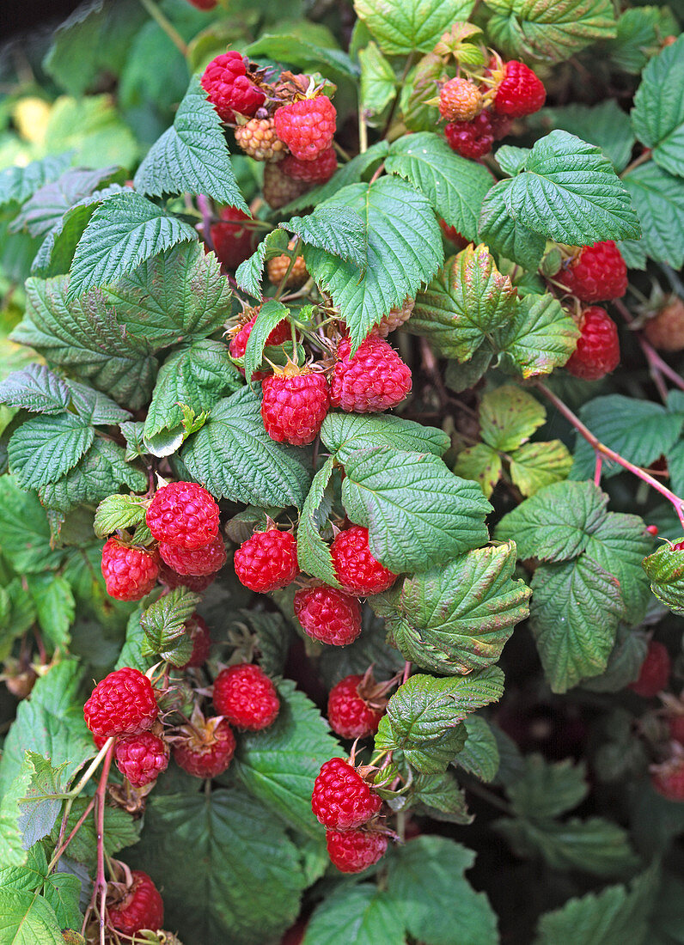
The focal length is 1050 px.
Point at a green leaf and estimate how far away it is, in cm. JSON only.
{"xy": [386, 253], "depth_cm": 31.2}
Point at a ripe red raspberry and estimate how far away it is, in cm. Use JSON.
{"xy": [369, 377], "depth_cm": 29.3}
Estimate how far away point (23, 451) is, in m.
0.320
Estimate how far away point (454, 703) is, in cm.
29.3
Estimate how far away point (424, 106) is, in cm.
34.3
